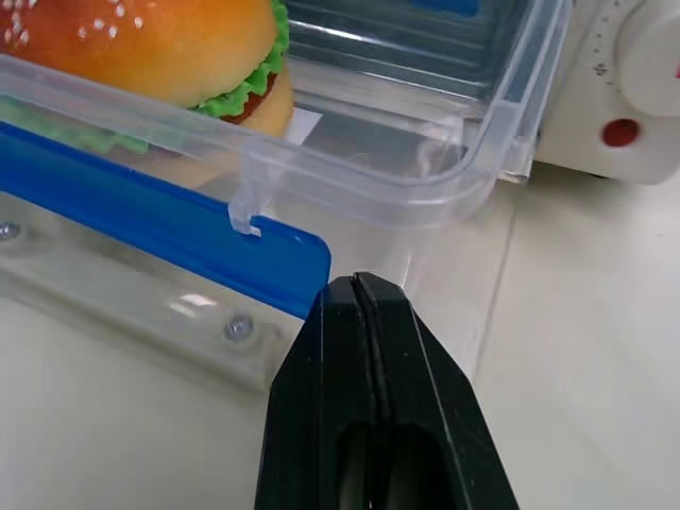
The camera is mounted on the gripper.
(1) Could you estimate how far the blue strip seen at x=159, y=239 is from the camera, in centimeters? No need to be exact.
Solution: about 11 cm
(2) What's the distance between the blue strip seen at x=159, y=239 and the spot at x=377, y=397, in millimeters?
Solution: about 78 mm
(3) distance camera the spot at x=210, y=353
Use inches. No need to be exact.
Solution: about 6 in
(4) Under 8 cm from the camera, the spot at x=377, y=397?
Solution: yes
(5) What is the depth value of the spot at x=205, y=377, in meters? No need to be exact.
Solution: about 0.15 m
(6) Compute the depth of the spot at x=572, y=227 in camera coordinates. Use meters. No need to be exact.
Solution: about 0.19 m
